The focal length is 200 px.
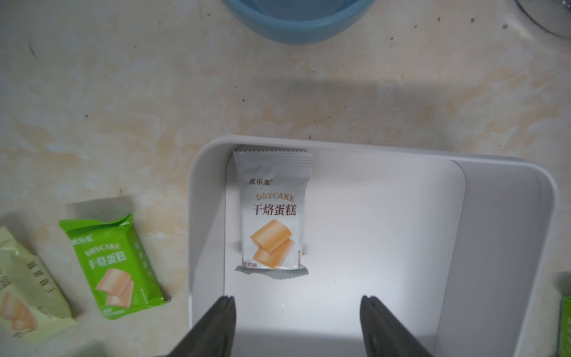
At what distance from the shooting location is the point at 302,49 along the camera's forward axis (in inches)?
5.30

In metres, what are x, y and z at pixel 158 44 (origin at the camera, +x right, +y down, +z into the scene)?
(-0.090, -0.090, 0.136)

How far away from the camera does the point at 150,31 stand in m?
0.135

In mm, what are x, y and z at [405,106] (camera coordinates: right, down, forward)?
(81, -51, 139)

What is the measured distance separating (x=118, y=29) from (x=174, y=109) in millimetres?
60

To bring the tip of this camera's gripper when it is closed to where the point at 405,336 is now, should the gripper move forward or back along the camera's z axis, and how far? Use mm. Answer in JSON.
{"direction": "back", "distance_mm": 30}

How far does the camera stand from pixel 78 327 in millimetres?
171

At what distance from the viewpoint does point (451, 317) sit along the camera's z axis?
0.154 m

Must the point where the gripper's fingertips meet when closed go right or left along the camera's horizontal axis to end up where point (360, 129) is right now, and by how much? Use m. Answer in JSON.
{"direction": "right", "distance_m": 0.050}

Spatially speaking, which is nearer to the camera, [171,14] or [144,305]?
[171,14]

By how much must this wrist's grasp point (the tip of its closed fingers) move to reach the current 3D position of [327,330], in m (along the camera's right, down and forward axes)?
(0.030, 0.060, 0.067)

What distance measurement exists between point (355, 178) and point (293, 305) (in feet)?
0.350

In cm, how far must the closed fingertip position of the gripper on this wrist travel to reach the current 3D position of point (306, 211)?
6.3

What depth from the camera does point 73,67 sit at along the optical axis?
0.455 feet

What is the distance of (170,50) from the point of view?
137mm

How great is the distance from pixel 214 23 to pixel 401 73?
130 millimetres

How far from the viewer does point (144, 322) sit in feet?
0.554

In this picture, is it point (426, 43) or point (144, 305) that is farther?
point (144, 305)

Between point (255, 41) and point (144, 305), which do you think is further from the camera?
point (144, 305)

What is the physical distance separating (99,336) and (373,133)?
275mm

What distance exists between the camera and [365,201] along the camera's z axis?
5.86 inches

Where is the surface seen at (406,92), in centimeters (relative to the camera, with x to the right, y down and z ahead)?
(8.1, -6.1, 13.8)

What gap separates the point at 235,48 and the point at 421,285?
0.217m

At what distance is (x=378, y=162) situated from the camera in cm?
14.5

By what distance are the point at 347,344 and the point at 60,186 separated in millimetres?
256
